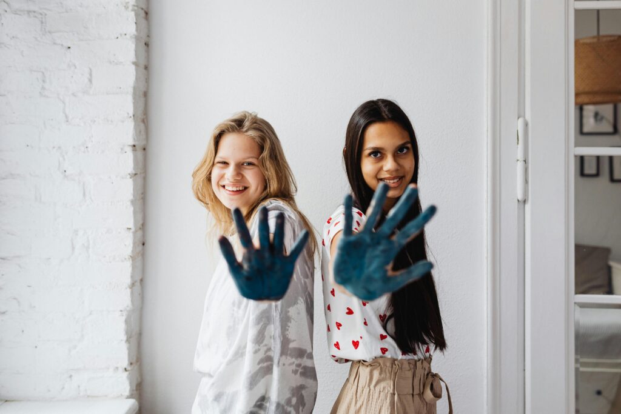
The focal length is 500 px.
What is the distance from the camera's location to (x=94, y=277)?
5.40 ft

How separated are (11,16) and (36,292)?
919mm

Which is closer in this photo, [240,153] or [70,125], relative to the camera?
[240,153]

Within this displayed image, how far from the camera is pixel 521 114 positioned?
1652 millimetres

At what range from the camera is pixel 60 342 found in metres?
1.65

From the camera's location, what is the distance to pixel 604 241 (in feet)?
5.35

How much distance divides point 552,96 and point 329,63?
0.74 metres

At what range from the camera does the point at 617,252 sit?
1.62 meters

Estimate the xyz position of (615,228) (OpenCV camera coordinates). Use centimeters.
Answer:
(100, 7, 162)

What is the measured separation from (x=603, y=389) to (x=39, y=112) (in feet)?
6.81

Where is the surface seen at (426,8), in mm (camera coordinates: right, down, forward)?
(390, -668, 1667)

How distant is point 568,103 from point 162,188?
1.40 metres

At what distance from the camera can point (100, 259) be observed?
165 centimetres

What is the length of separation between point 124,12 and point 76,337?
109 centimetres

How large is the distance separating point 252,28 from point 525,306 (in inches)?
51.8

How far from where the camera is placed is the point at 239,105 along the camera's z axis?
67.1 inches

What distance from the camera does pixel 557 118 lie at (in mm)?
1632

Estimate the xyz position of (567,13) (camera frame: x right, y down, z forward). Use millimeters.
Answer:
(849, -640, 1637)

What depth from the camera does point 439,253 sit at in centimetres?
167

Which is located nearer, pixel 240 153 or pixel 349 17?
pixel 240 153
